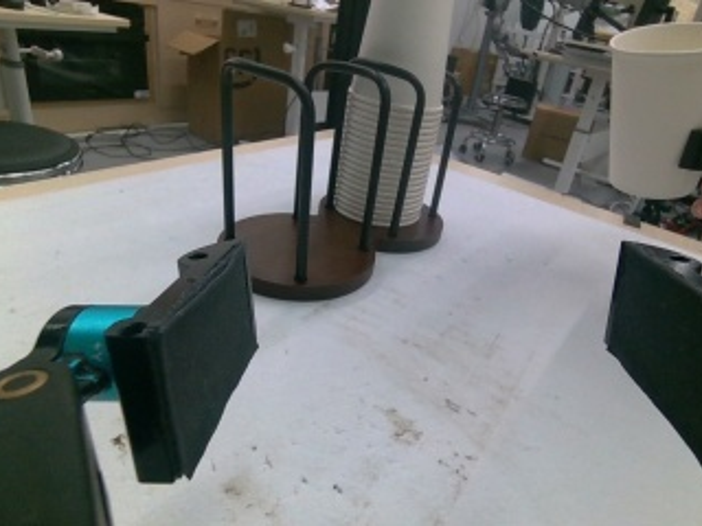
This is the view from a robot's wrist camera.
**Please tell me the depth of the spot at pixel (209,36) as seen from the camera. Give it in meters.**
Estimated at 2.586 meters.

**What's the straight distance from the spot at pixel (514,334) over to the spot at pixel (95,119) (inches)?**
Approximately 109.8 inches.

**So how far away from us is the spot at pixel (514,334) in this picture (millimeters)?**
Its depth is about 294 millimeters.

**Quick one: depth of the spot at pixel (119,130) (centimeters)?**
266.0 centimeters from the camera.

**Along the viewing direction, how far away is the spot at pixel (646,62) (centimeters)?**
The camera is 24.9 centimeters from the spot at pixel (646,62).

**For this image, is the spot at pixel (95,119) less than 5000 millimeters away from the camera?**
Yes.

